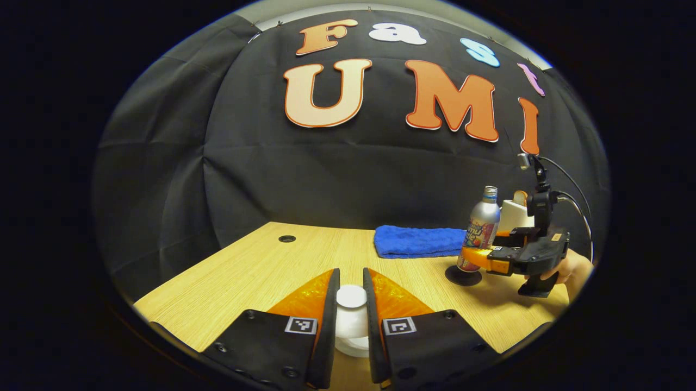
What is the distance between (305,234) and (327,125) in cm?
42.2

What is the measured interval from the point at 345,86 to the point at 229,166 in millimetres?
536

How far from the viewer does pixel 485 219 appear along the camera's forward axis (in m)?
0.239

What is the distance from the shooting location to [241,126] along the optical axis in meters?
0.511

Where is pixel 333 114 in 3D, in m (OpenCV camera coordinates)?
(-0.051, -0.316, 0.507)

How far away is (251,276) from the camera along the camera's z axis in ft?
0.979

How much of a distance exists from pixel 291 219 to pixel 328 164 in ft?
0.913

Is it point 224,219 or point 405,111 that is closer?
point 405,111

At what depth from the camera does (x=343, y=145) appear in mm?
536

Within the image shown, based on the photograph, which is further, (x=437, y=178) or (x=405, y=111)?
(x=437, y=178)

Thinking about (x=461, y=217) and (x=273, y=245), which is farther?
(x=461, y=217)

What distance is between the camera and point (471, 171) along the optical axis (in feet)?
1.556

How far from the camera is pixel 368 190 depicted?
1.878ft

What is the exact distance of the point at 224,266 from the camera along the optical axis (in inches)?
12.05

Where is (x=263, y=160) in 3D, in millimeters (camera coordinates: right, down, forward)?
(-308, -159, 563)

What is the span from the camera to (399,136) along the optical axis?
49.4cm

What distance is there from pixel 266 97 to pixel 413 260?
0.787 m

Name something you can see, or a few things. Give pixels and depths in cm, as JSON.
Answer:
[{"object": "white teacup lid", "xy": [350, 304], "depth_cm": 9.2}, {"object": "wooden table", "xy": [260, 271], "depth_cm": 32.5}]
